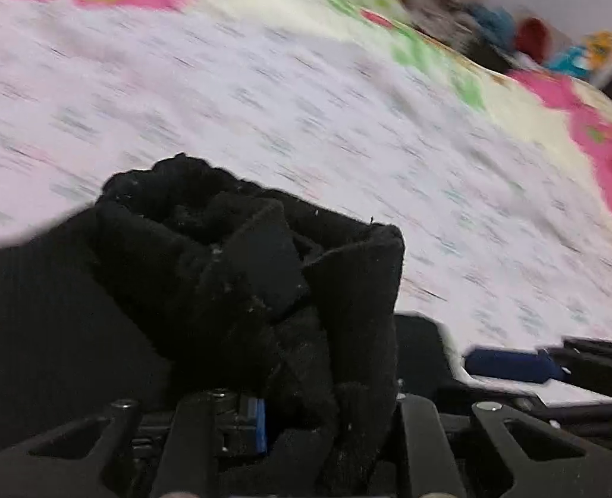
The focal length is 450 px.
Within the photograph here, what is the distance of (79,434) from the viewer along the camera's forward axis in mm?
78

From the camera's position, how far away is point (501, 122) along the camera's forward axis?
90.2 cm

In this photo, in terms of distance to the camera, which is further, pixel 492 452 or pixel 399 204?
pixel 399 204

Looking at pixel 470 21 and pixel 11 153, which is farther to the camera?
pixel 470 21

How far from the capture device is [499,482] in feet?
0.22

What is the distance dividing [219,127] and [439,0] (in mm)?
2098

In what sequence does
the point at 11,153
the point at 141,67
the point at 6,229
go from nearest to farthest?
the point at 6,229
the point at 11,153
the point at 141,67

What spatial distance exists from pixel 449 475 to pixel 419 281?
346 mm

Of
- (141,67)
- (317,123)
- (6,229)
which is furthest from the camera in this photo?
(317,123)

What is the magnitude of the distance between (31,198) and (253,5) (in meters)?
0.52

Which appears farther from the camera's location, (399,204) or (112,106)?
(399,204)

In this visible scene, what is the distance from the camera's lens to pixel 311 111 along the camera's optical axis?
528 mm

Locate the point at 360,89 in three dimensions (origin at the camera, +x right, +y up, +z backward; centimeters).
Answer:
(8.2, 24.3, -64.8)

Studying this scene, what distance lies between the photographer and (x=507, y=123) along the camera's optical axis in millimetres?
911

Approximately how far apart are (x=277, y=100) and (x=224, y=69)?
0.263ft

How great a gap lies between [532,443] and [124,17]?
0.65 m

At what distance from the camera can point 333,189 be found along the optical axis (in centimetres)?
44.1

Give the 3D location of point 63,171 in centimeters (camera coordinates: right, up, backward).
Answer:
(-19.2, 6.3, -31.2)

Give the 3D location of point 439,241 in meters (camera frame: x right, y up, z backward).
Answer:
(0.144, 0.009, -0.469)

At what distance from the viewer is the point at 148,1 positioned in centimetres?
57.7

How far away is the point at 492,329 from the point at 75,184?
15.46 inches

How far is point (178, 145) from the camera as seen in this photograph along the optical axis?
0.39 meters

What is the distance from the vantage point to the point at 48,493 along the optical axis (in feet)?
0.18
